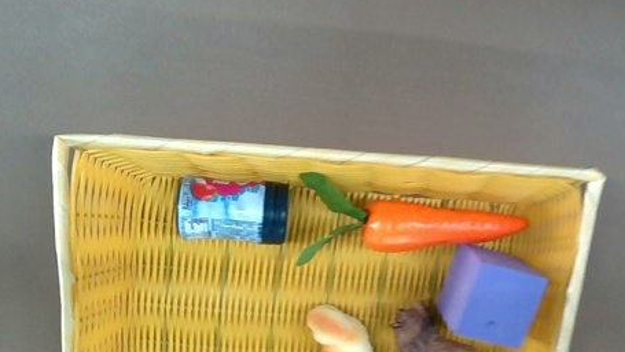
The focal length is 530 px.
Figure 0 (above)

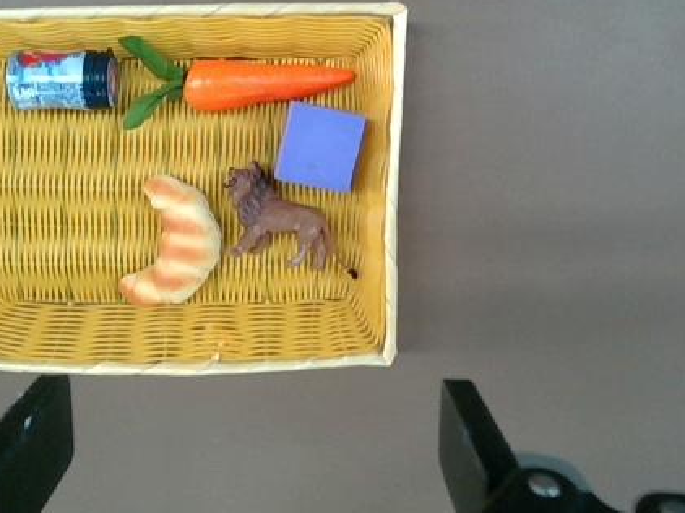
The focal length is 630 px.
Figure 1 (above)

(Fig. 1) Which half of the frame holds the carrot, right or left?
Left

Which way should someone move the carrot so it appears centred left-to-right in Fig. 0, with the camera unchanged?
Left

